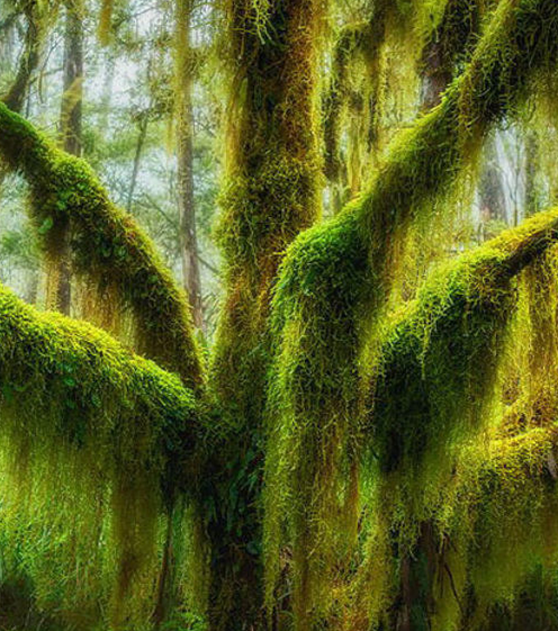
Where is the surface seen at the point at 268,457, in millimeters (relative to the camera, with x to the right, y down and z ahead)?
(-41, 552, 2551)

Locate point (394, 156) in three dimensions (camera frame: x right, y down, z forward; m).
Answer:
(0.42, -0.58, 2.37)

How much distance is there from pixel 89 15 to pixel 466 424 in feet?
8.13

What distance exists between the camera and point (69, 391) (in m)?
2.39

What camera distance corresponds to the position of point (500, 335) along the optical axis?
235cm

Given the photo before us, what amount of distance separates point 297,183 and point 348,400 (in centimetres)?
118

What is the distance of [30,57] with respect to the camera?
6.09 metres

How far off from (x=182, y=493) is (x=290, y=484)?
786 mm

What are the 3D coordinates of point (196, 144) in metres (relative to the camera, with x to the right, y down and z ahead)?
(-1.98, -4.11, 15.72)

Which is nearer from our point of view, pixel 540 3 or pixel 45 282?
pixel 540 3

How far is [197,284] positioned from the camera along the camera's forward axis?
32.2 feet

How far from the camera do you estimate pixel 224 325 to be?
315cm

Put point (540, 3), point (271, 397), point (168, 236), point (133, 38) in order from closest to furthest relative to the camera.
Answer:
point (540, 3)
point (271, 397)
point (133, 38)
point (168, 236)

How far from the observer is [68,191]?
321 cm

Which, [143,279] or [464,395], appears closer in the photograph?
[464,395]

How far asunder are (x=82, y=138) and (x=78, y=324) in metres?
9.69

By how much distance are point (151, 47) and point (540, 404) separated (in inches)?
112

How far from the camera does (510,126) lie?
221 centimetres

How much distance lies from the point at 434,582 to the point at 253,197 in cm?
203

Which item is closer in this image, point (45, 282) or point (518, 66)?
point (518, 66)

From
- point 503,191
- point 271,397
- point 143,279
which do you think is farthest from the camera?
point 503,191

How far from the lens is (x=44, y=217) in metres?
3.25

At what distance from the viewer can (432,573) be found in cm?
310
